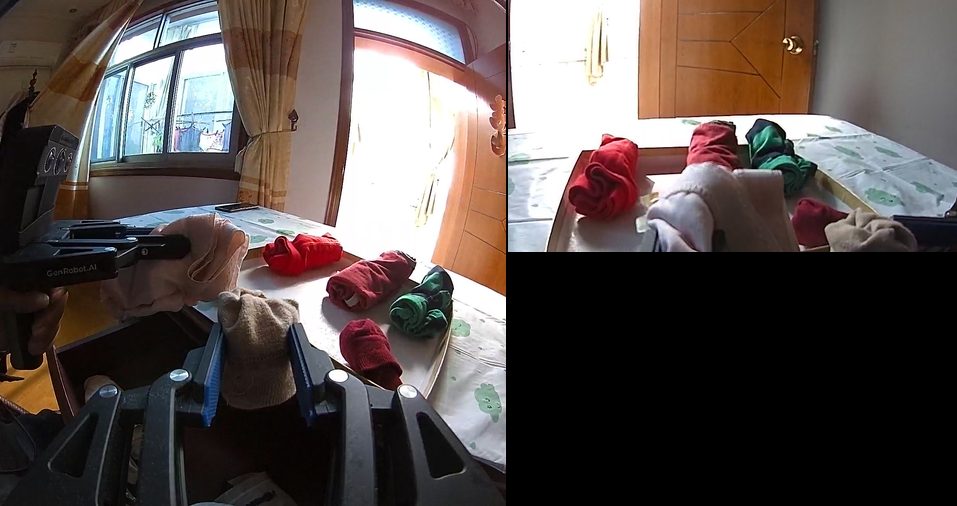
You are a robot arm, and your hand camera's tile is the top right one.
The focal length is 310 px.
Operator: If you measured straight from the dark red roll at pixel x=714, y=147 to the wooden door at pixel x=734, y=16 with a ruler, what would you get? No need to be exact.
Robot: 100 centimetres
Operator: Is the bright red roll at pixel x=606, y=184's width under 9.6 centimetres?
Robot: yes
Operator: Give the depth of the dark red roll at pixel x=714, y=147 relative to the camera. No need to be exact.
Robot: 38 centimetres
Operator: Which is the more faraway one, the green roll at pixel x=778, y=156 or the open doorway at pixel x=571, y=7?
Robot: the open doorway
